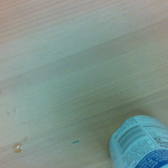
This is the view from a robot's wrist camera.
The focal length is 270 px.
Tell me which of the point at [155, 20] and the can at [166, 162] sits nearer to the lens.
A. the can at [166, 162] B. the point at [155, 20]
A
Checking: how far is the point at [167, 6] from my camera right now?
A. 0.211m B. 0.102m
A
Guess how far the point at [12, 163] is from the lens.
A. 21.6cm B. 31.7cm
A
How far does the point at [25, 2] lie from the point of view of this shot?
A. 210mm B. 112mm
A
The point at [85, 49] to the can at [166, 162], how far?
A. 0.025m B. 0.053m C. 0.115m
C
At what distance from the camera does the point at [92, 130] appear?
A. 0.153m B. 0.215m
B
